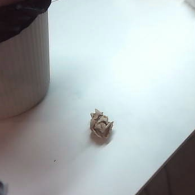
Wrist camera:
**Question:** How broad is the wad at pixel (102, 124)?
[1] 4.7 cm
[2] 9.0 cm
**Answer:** [1]

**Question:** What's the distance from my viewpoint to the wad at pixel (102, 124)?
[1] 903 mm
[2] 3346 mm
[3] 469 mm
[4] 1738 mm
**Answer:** [3]

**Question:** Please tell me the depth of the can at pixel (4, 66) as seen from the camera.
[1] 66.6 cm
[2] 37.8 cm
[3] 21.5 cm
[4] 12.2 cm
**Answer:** [2]

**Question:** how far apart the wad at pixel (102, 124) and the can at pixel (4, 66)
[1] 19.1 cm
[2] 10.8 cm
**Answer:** [1]

